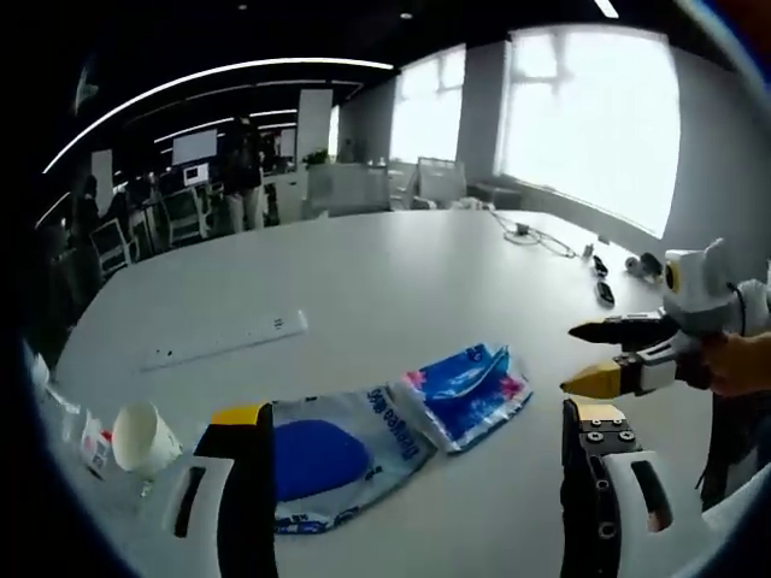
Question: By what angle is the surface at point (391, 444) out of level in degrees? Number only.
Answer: 23

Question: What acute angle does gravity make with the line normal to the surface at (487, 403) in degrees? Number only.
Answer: 20

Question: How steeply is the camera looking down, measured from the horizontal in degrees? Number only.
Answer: 30

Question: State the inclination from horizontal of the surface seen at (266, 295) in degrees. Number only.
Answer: 0

